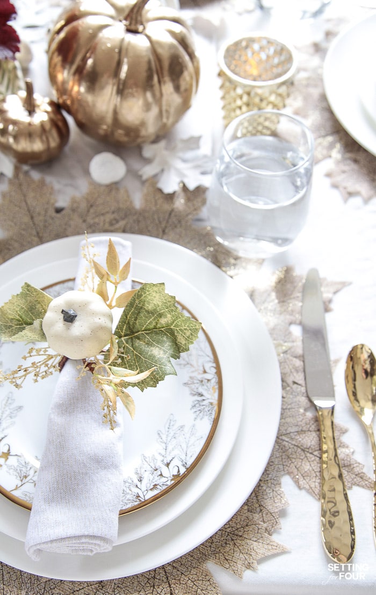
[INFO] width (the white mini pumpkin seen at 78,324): 4.7 cm
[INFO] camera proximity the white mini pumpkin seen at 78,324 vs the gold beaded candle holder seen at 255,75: The white mini pumpkin
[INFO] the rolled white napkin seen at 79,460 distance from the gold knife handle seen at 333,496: 18.6 cm
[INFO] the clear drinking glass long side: 12.5 cm
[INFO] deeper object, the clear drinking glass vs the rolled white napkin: The clear drinking glass
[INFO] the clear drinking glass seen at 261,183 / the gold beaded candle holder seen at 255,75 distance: 16.8 cm
